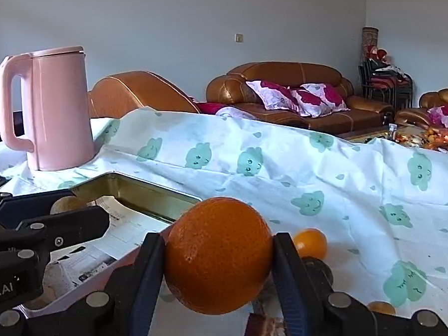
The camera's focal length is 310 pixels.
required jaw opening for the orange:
4 centimetres
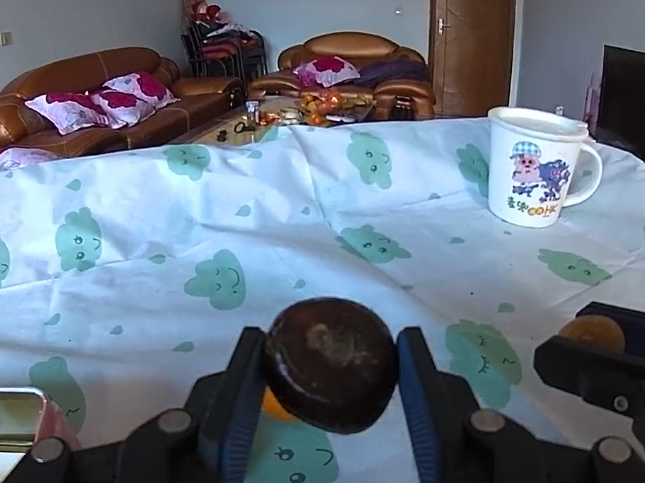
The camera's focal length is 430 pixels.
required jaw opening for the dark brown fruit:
4 centimetres
